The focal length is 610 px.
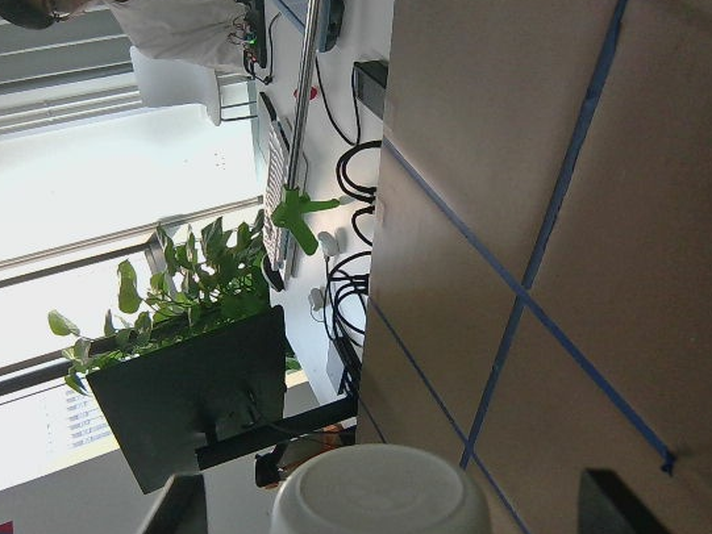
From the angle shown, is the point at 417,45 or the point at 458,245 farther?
the point at 458,245

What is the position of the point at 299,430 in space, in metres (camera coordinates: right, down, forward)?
(-0.106, 0.306, 1.141)

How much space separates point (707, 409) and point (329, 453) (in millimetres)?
274

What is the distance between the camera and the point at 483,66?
449mm

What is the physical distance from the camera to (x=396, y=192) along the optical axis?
2.101 feet

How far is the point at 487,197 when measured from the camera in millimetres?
494

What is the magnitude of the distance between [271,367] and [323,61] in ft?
1.750

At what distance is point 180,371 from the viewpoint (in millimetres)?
977

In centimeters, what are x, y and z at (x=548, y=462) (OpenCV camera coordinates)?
(16.3, 16.6, 52.3)

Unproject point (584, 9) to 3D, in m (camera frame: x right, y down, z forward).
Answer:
(0.131, -0.147, 0.351)

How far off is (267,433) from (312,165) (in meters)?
0.498

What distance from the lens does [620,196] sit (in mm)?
367

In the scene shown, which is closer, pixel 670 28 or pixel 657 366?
pixel 670 28

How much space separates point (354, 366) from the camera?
3.769 ft

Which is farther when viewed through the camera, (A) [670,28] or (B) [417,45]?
(B) [417,45]

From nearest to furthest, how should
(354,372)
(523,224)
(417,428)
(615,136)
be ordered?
(615,136)
(523,224)
(417,428)
(354,372)

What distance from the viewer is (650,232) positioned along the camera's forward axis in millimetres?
354

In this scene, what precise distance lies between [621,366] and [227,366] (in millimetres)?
746

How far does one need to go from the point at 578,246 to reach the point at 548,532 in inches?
11.52

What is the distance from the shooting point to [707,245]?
324 mm

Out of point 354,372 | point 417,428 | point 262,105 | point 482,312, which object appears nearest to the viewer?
point 482,312

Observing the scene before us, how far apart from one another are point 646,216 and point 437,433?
1.441 feet

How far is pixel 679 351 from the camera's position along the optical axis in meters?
0.360
